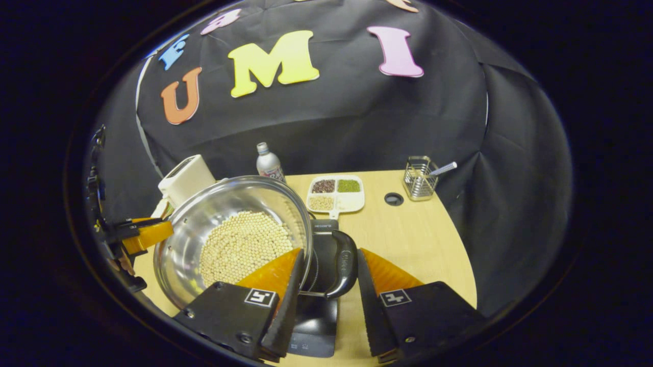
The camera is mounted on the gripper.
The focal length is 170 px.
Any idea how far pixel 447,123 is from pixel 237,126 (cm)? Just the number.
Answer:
87.3
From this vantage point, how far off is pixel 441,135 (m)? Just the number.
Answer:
0.523
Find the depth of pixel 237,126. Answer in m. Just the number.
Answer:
0.579
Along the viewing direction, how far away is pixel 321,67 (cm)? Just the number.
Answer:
42.7
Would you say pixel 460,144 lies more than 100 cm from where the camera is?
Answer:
No.
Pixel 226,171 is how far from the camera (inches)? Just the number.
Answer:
28.7
